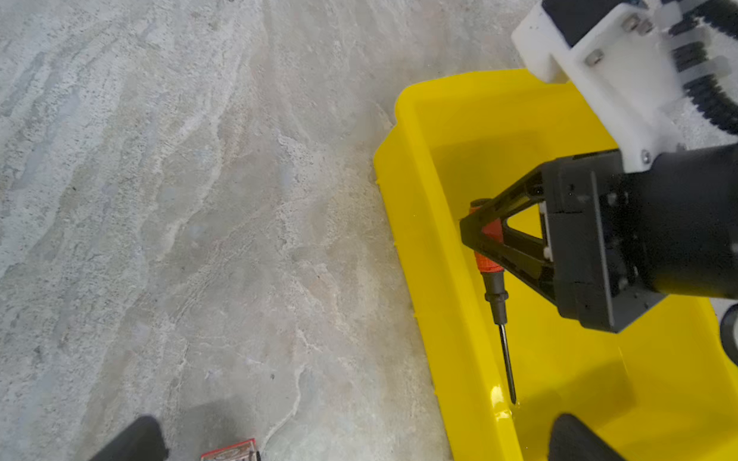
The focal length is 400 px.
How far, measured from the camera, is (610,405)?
30.9 cm

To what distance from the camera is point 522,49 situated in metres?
0.198

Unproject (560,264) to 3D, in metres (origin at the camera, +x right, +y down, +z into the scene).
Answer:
(0.081, 0.013, 0.174)

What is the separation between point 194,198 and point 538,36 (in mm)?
210

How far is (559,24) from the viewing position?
7.18 inches

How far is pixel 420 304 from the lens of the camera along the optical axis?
262 millimetres

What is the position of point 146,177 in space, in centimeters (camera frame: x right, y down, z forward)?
(-13.6, -3.1, 23.9)

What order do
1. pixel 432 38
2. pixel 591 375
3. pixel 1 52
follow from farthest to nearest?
pixel 432 38 > pixel 591 375 > pixel 1 52

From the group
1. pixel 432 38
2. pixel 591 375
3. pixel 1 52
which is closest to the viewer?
pixel 1 52

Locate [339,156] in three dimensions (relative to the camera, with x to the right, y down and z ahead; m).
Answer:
(-0.022, -0.050, 0.283)

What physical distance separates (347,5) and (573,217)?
0.796 feet

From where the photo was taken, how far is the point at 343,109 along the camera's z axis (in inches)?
11.49

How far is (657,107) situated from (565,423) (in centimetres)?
15.0

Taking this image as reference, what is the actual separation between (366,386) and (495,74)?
199 millimetres

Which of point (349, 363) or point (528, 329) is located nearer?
point (349, 363)

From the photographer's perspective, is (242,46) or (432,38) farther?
(432,38)

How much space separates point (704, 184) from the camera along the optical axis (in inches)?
5.95

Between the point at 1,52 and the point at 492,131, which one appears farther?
the point at 492,131

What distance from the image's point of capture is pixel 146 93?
0.816 ft

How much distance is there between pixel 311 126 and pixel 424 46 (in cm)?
12.5

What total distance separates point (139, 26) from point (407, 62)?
195 millimetres

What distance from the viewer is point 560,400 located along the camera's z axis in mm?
296

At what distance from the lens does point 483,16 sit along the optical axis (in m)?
0.359
